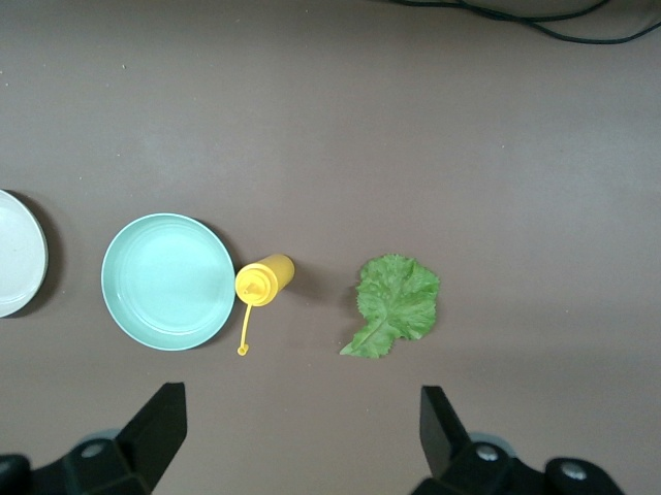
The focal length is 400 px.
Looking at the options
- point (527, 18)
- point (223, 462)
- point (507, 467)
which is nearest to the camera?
point (507, 467)

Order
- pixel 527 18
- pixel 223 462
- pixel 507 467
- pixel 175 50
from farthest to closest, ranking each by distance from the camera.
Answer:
pixel 223 462 → pixel 175 50 → pixel 527 18 → pixel 507 467

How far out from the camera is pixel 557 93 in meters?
0.527

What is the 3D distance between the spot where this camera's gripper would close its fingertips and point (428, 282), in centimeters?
41.2

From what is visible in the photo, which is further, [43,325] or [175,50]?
[43,325]

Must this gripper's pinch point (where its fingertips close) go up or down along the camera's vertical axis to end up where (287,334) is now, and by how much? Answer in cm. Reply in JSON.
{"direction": "down", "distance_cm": 6.5}

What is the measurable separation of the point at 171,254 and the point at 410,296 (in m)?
0.347

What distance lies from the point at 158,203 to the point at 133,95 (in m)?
0.159

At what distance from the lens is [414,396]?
1.897ft

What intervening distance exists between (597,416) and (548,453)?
0.283 feet

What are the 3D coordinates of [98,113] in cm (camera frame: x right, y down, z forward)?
(-34.1, -19.7, 57.7)

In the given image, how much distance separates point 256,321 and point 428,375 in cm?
26.1

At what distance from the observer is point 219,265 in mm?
571

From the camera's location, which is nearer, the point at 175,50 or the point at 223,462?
the point at 175,50

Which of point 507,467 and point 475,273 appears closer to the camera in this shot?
point 507,467

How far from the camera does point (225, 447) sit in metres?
0.608

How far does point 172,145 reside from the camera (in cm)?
57.3

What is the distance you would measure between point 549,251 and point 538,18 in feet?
1.009

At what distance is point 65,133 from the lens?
583 millimetres

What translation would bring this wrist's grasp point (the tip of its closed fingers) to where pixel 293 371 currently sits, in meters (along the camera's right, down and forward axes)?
(-0.047, 0.121, 0.425)

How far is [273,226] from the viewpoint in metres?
0.571

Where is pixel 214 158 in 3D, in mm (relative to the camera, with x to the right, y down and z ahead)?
(-169, -130, 570)

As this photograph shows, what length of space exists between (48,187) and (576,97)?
76.1cm

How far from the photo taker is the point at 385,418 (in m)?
0.584

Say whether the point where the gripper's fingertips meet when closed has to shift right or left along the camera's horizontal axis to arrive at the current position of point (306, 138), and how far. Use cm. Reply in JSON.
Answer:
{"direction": "left", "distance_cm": 2.6}

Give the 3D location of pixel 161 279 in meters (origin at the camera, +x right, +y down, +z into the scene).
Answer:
(-0.251, 0.045, 0.585)

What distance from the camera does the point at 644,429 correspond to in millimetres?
557
